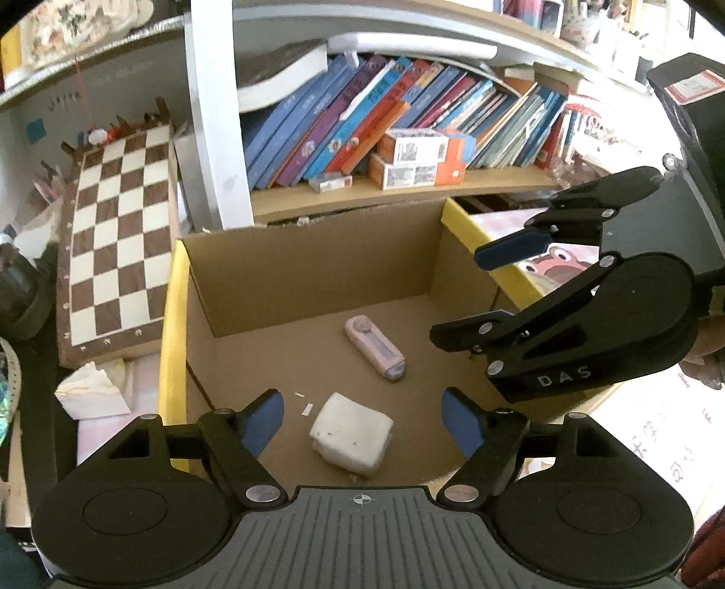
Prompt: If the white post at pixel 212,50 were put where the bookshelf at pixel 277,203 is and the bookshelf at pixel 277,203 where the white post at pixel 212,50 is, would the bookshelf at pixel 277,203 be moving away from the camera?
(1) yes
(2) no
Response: 2

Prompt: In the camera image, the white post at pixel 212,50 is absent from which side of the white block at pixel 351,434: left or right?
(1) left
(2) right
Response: 2

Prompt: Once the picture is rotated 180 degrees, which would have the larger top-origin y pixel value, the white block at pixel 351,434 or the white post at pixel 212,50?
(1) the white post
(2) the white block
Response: 1

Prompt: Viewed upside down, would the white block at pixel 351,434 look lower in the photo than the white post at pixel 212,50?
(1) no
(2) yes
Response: 1

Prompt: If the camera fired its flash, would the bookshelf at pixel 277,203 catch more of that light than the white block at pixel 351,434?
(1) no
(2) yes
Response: 1

